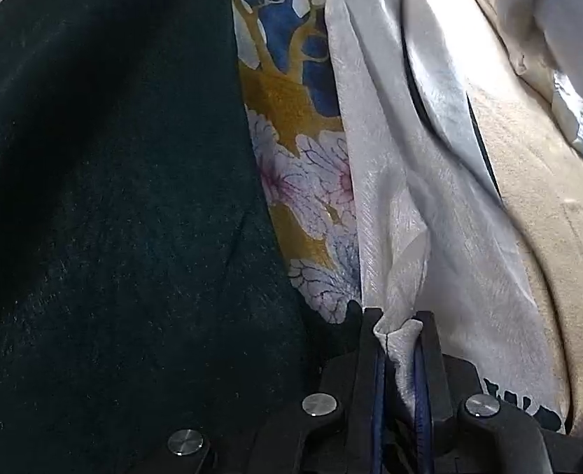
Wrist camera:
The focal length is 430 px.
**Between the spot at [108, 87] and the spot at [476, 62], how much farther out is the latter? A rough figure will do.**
The depth gap between the spot at [108, 87] and the farther spot at [476, 62] is 0.21m.

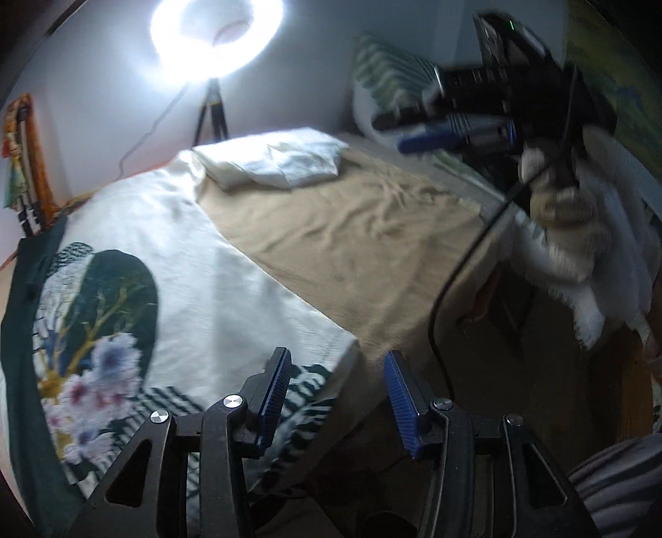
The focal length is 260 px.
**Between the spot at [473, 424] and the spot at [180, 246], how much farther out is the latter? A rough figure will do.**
The depth gap between the spot at [473, 424] and the farther spot at [180, 246] is 0.18m.

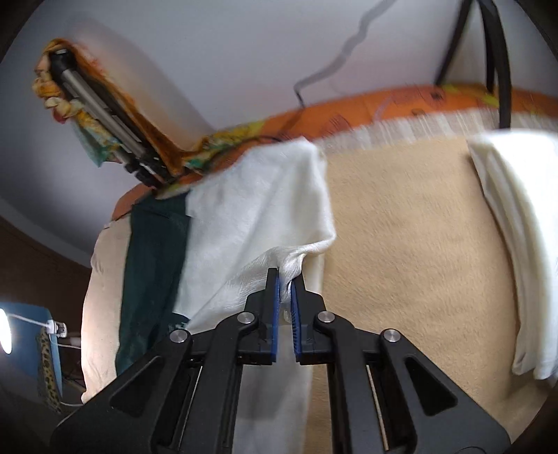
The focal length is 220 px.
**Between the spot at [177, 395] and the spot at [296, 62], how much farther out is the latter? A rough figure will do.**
The depth gap between the spot at [177, 395] and the farther spot at [296, 62] is 0.16m.

